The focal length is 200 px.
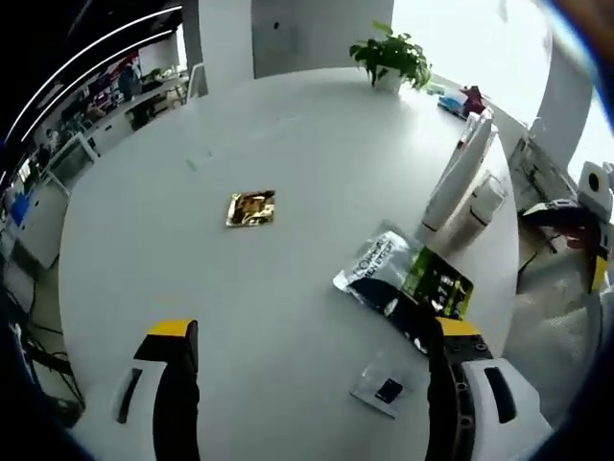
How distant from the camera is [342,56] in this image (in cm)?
186.2

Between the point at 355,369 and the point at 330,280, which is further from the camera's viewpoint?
the point at 330,280

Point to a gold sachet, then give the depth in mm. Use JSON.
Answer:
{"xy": [249, 208], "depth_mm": 266}

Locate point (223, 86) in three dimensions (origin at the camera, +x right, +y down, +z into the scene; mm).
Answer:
(-1131, -1829, 1947)

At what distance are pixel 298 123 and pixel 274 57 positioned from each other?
3.030m

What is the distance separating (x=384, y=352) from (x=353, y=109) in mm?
586

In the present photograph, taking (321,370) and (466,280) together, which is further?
(466,280)

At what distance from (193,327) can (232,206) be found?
0.206 m

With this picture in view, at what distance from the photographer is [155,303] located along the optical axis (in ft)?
0.590

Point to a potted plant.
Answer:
[390, 57]

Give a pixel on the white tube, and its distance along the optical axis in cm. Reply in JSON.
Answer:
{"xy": [459, 178], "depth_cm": 15.1}

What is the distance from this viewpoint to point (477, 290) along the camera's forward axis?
194mm

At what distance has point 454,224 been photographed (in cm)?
19.5

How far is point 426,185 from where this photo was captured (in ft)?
1.011

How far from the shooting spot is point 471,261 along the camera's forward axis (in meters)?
0.220

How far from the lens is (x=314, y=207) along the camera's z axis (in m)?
0.269

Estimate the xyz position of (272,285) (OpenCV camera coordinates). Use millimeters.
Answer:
(-40, 59, 205)

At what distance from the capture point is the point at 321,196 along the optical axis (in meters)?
0.282

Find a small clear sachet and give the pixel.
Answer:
(384, 392)

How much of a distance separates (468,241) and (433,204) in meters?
0.065

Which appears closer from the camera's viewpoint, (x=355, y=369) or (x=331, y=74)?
(x=355, y=369)

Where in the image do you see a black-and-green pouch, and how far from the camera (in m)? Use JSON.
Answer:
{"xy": [408, 278], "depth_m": 0.205}

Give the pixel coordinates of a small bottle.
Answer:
(485,203)
